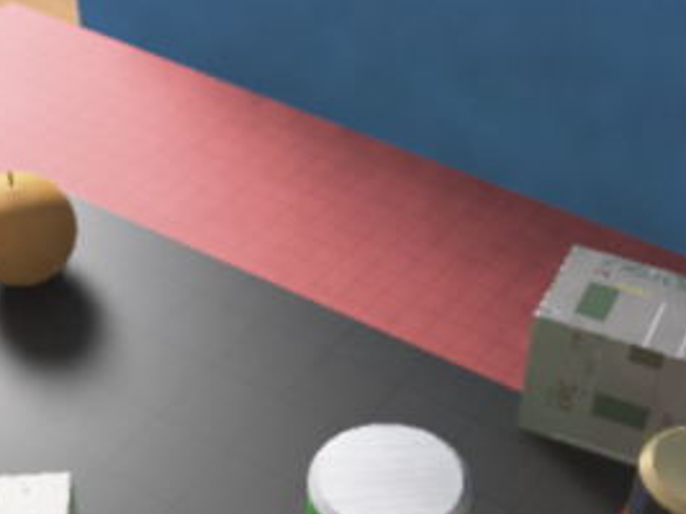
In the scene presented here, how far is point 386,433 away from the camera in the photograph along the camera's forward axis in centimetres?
54.8

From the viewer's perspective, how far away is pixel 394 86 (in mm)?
1026

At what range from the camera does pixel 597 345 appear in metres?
0.667

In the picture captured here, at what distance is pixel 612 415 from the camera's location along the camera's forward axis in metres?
0.688
